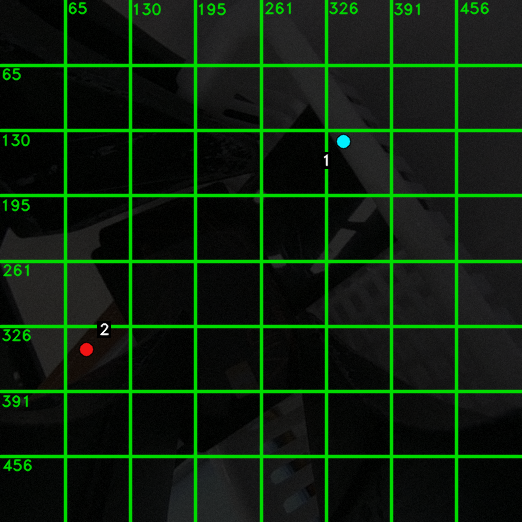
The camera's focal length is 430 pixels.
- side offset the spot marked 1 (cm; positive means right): 2.4
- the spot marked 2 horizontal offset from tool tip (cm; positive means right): -6.7
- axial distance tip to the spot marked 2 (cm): 0.8
